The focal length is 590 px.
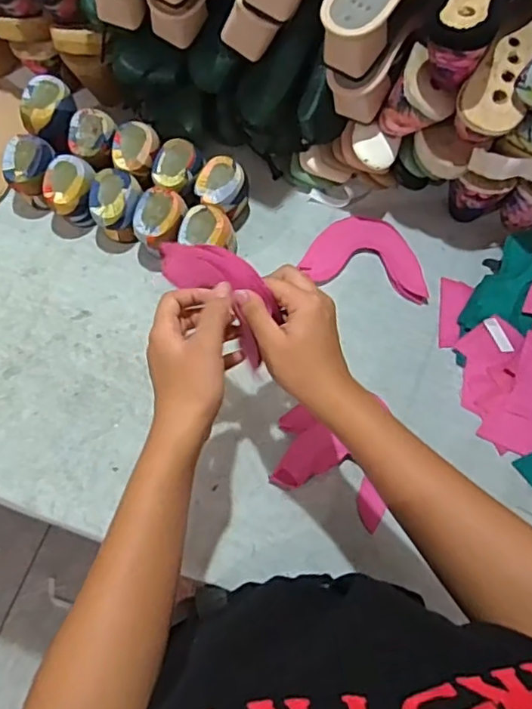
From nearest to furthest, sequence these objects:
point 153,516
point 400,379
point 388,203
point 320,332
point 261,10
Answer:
1. point 153,516
2. point 320,332
3. point 261,10
4. point 400,379
5. point 388,203

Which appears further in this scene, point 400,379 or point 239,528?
point 400,379

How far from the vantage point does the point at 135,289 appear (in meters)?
0.635

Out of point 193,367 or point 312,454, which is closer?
point 193,367

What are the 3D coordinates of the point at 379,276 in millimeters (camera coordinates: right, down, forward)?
(127, -87, 652)

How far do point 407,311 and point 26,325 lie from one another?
0.409 meters

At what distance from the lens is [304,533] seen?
0.562 metres

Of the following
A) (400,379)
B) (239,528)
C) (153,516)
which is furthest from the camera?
(400,379)

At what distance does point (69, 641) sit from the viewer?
0.343 metres

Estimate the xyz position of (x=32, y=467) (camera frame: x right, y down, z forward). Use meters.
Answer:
(-0.225, 0.107, 0.570)

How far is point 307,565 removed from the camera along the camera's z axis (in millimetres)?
552

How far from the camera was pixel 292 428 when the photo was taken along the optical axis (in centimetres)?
59.0

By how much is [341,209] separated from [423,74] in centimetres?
18.2

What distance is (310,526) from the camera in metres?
0.564

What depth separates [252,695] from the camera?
222mm

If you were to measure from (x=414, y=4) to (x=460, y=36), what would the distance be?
0.092m

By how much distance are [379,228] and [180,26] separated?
0.984ft

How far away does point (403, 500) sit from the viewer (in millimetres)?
400

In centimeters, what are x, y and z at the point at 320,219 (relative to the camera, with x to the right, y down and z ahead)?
(6.3, -15.8, 67.3)

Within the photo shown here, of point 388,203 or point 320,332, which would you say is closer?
point 320,332

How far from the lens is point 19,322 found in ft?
2.026

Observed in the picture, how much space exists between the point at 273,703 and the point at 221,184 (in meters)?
0.498

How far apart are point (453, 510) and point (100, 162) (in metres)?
0.495
